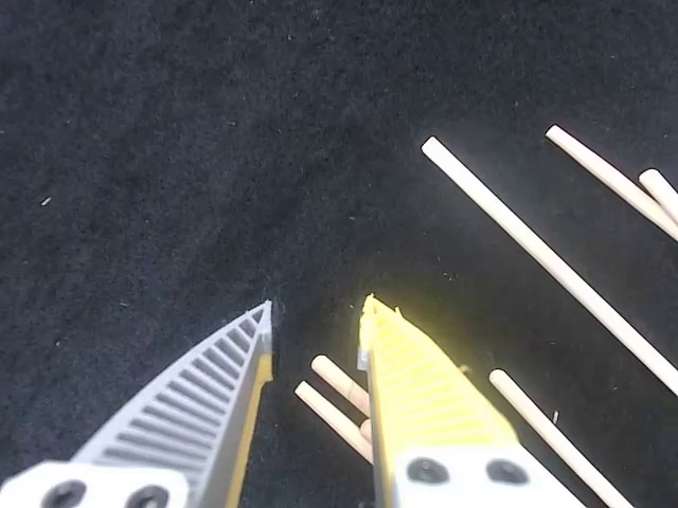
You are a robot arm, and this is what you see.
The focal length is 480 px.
The distance between the lens and point (499, 32) is 17.3cm.
The scene depth at point (185, 384) is 9.6cm.
The scene depth at point (567, 56) is 17.4cm.
The distance of point (499, 32) from point (185, 384) is about 15.8cm.
The scene depth at point (561, 201) is 16.5cm.
Relative to the camera, point (397, 439) sits at a depth of 8.5cm.
The distance from point (320, 231) to point (561, 201) is 8.3cm.
